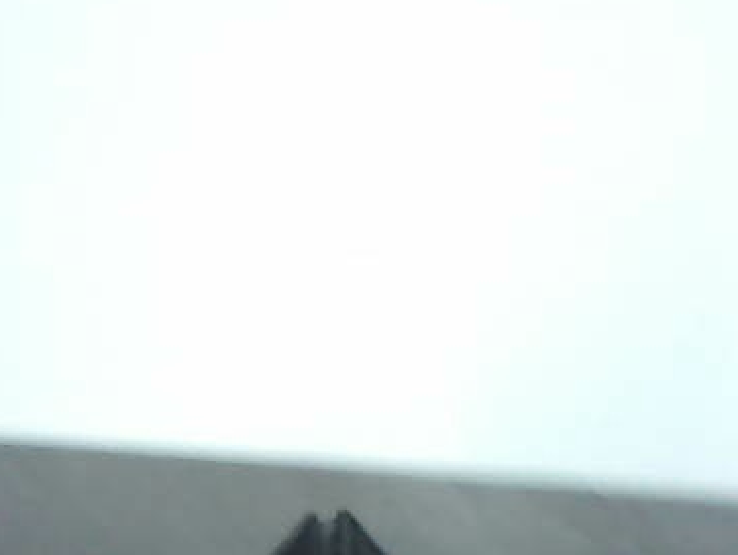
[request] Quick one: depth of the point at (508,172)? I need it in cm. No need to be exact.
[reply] around 83cm
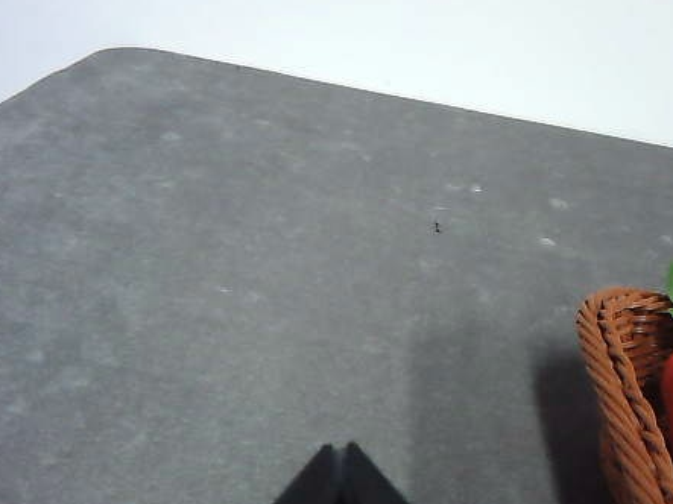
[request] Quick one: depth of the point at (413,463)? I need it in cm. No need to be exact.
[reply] around 29cm
